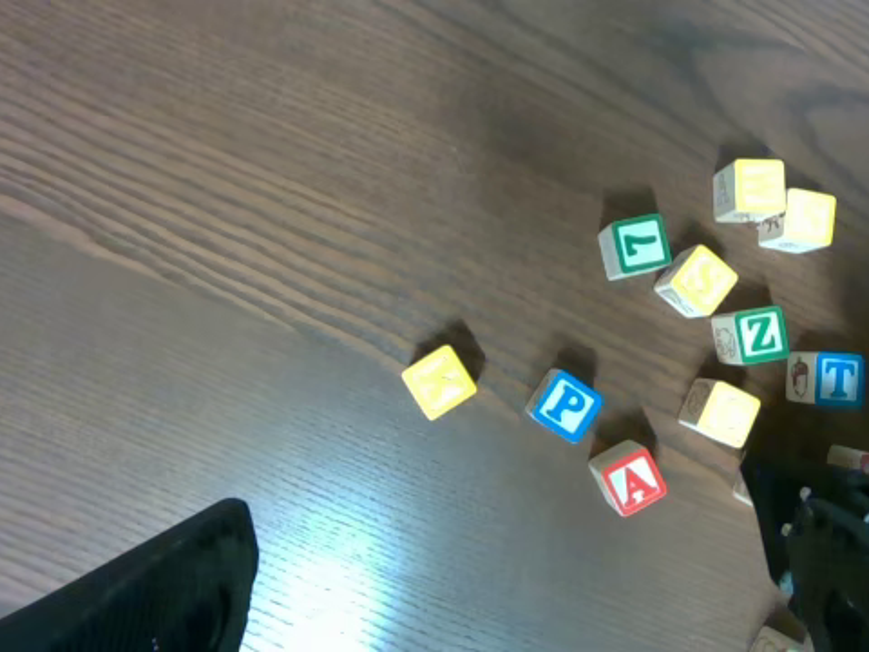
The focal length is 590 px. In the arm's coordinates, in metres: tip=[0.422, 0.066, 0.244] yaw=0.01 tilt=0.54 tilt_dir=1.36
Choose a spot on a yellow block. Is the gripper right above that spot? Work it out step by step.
Yellow block: pixel (439, 381)
Going straight down, the gripper lands at: (459, 412)
Gap right in the image: about -0.013 m
Gap up in the image: about 0.018 m
Image right, in the arm's axes = (cos(yaw), sin(yaw)) = (cos(0.01), sin(0.01)) = (1.000, 0.010)
Image up, in the arm's axes = (-sin(yaw), cos(yaw)) = (-0.010, 1.000)
Move = gap right * image right + gap up * image up = -0.013 * (1.000, 0.010) + 0.018 * (-0.010, 1.000) = (-0.013, 0.018) m
Target = tip + move = (0.422, 0.066) + (-0.013, 0.018) = (0.409, 0.084) m
Distance to move = sqrt((-0.013)^2 + 0.018^2) = 0.022 m
Lined up (within 0.02 m)? 0.022 >= 0.02, so no
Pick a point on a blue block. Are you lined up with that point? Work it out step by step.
Blue block: pixel (569, 406)
Going straight down, the gripper lands at: (459, 412)
Gap right in the image: about 0.058 m
Gap up in the image: about 0.005 m
Image right, in the arm's axes = (cos(yaw), sin(yaw)) = (cos(0.01), sin(0.01)) = (1.000, 0.010)
Image up, in the arm's axes = (-sin(yaw), cos(yaw)) = (-0.010, 1.000)
Move = gap right * image right + gap up * image up = 0.058 * (1.000, 0.010) + 0.005 * (-0.010, 1.000) = (0.058, 0.006) m
Target = tip + move = (0.422, 0.066) + (0.058, 0.006) = (0.480, 0.072) m
Distance to move = sqrt(0.058^2 + 0.006^2) = 0.058 m
Lined up (within 0.02 m)? 0.058 >= 0.02, so no
